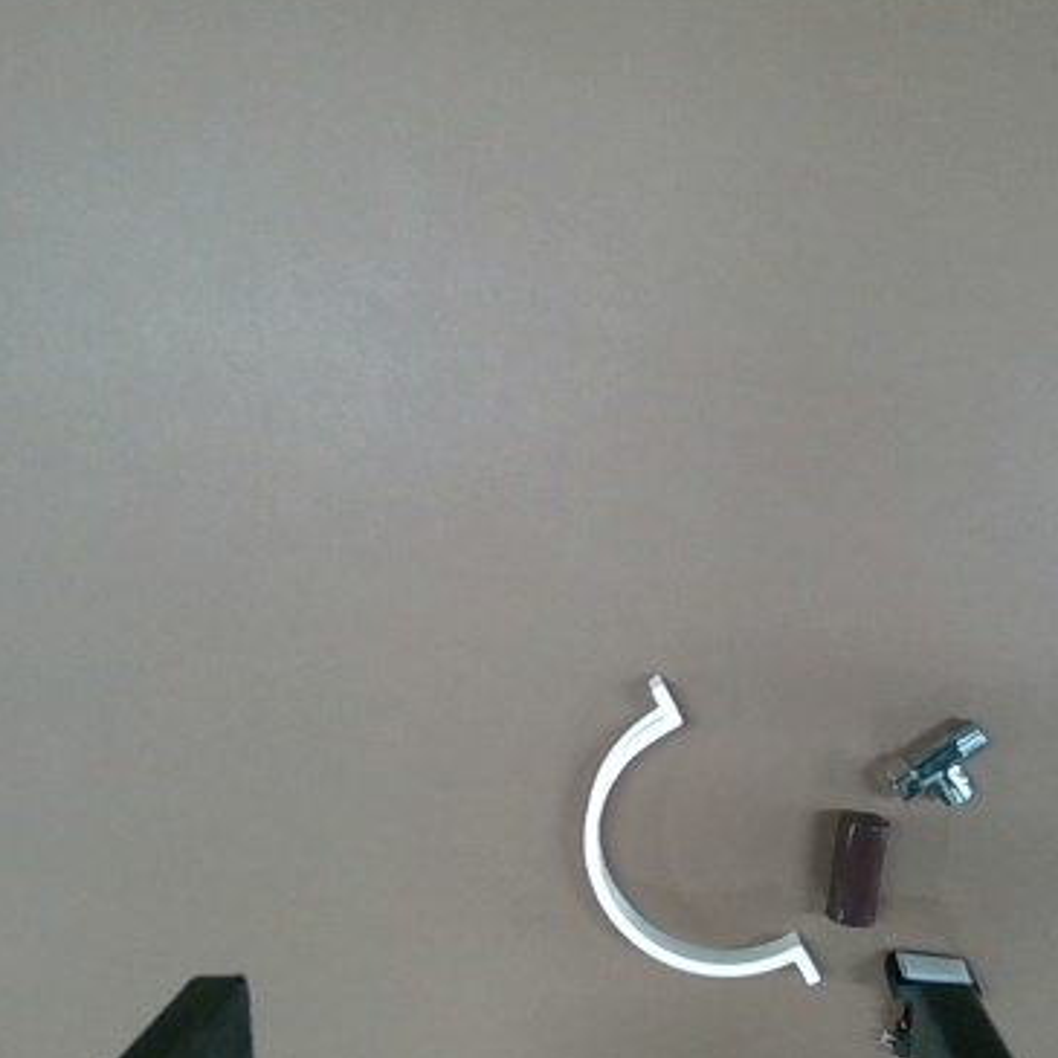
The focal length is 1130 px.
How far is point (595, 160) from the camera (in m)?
0.62
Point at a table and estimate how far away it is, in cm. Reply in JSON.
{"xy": [578, 1044], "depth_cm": 67.9}
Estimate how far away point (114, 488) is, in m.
0.64
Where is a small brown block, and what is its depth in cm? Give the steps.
Position in the image: (856, 859)
Endpoints: (851, 927), (862, 814)
Size in pixels = sqrt((862 - 851)^2 + (927 - 814)^2) = 114 px
Real size ≈ 6.5 cm
Depth = focal length * real size / size in pixels = 1130 * 6.5 / 114 = 64.4 cm
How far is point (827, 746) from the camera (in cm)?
65.8
